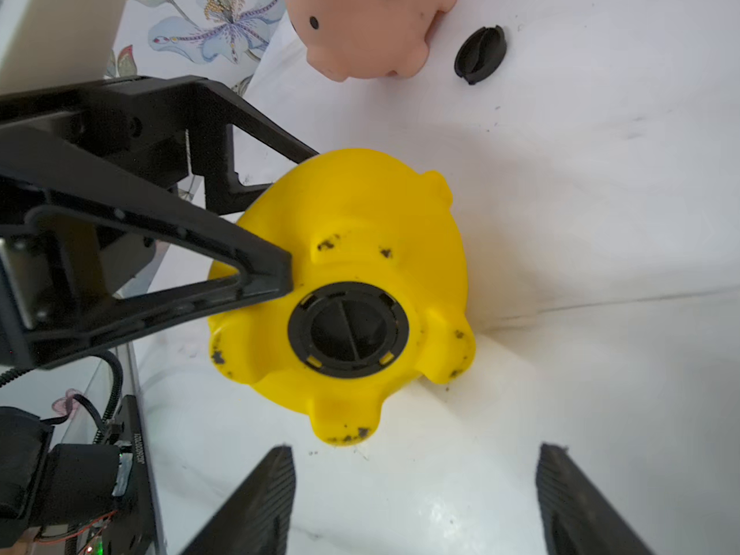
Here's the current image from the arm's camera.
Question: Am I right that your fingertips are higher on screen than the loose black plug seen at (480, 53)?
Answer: No.

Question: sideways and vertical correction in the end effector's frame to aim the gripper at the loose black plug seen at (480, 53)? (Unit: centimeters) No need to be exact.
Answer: Right 4 centimeters, then up 8 centimeters.

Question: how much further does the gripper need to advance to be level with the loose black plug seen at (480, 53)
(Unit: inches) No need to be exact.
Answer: 8 inches.

